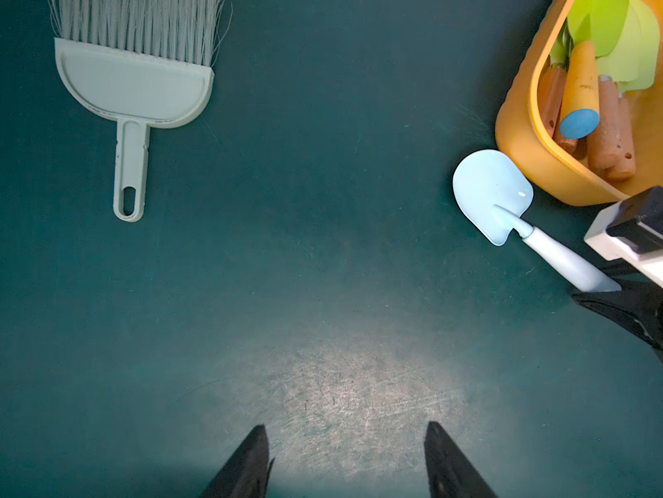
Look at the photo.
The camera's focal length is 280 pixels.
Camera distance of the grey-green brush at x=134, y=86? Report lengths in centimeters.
Close to 25.0 centimeters.
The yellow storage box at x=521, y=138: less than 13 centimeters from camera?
Nope
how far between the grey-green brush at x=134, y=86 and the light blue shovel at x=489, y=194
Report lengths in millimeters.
334 millimeters or so.
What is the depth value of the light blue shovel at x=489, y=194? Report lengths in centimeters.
The depth is 27.4 centimeters.
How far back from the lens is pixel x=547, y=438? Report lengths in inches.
About 11.4 inches from the camera.
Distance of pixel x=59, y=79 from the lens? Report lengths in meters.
The depth is 0.253 meters.
